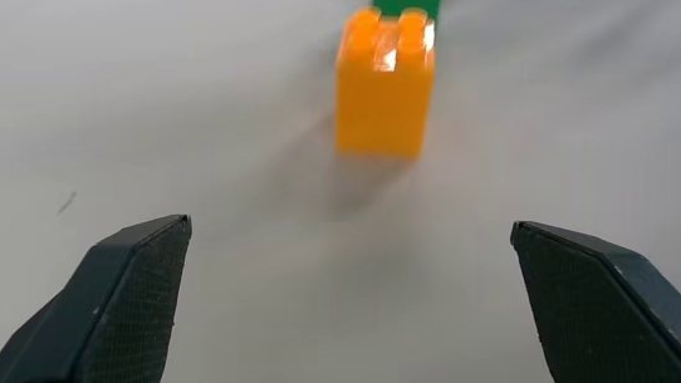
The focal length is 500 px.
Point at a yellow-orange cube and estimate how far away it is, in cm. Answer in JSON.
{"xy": [386, 57], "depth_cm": 17.4}
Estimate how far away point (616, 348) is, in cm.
6.8
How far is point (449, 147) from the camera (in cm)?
18.3
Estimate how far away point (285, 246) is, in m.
0.155
